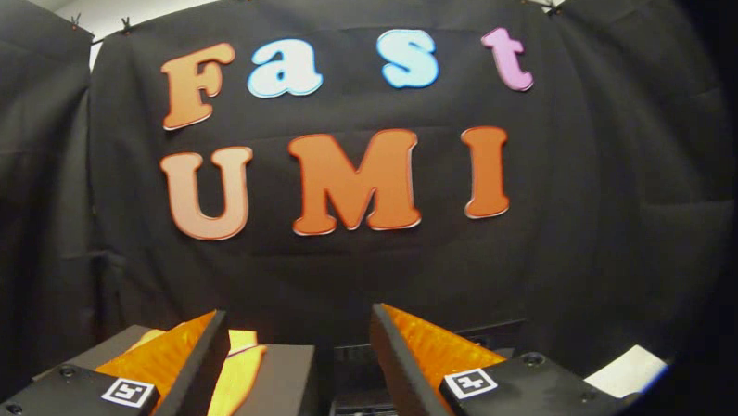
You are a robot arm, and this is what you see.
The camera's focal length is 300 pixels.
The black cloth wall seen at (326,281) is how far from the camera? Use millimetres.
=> around 874 millimetres
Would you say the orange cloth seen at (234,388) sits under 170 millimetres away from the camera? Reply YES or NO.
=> NO
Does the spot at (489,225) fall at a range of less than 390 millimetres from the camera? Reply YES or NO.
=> NO
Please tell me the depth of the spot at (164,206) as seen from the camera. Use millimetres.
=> around 798 millimetres
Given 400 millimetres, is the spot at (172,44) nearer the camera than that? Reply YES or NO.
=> NO
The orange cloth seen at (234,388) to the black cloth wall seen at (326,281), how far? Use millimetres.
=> around 532 millimetres
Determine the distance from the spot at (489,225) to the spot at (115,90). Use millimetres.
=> around 1432 millimetres
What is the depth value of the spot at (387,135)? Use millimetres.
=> around 875 millimetres
